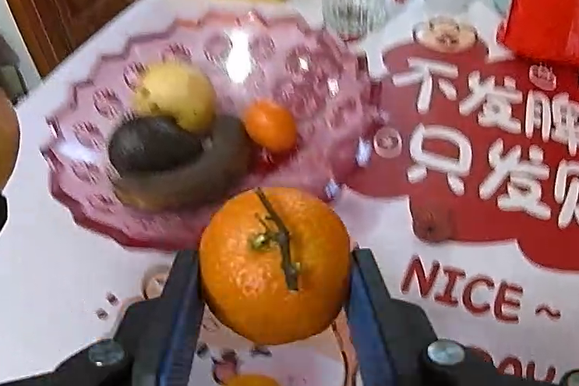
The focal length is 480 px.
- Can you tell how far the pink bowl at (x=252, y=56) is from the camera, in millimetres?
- 468 millimetres
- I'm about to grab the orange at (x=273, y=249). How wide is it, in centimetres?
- 3.6 centimetres
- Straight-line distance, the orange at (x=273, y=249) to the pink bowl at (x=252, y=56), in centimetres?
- 37.7 centimetres
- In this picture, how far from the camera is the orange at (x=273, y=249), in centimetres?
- 10.6 centimetres
